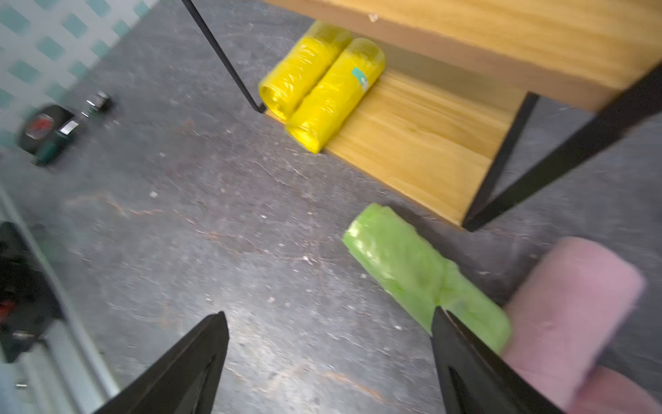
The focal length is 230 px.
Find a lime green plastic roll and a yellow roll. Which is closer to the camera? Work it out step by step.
Lime green plastic roll: pixel (424, 281), depth ≈ 19.0 cm
Yellow roll: pixel (295, 75), depth ≈ 27.0 cm
Comparison: 19.0 < 27.0
Closer: lime green plastic roll
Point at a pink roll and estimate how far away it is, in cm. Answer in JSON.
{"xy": [571, 305], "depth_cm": 17.2}
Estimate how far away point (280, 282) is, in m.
0.255
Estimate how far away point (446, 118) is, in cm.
27.5
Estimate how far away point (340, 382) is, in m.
0.215
